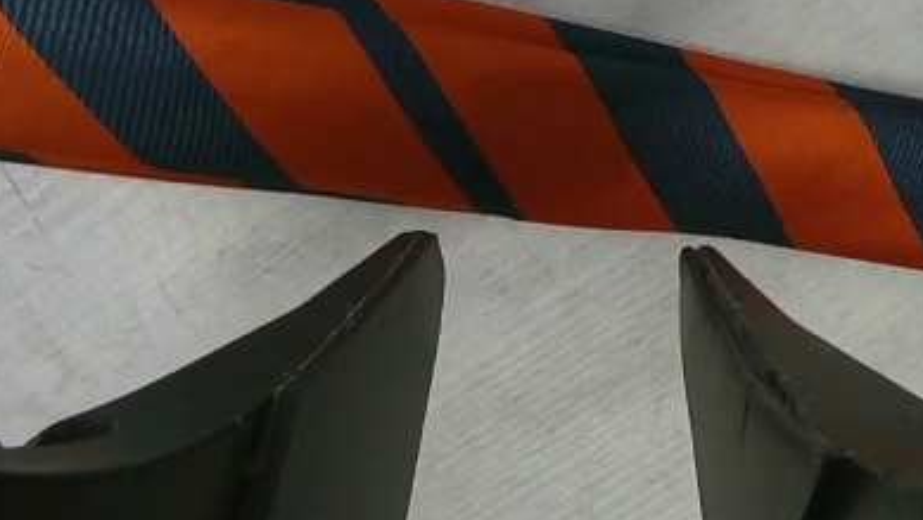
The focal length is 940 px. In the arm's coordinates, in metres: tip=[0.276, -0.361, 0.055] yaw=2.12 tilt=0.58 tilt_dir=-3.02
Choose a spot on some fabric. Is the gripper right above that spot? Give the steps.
Fabric: at (10, 32)
Spot straight below the gripper: (525, 196)
Error right in the picture ~ -0.079 m
Error up in the picture ~ 0.037 m
Picture right, in the arm's axes = (cos(yaw), sin(yaw)) = (cos(2.12), sin(2.12)) = (-0.522, 0.853)
Picture up, in the arm's axes = (-sin(yaw), cos(yaw)) = (-0.853, -0.522)
Move = error right * picture right + error up * picture up = -0.079 * (-0.522, 0.853) + 0.037 * (-0.853, -0.522) = (0.010, -0.087) m
Goal = tip + move = (0.276, -0.361) + (0.010, -0.087) = (0.286, -0.448) m
Distance to move = sqrt(0.010**2 + (-0.087)**2) = 0.088 m
Lined up (within 0.02 m)? 0.088 >= 0.02, so no
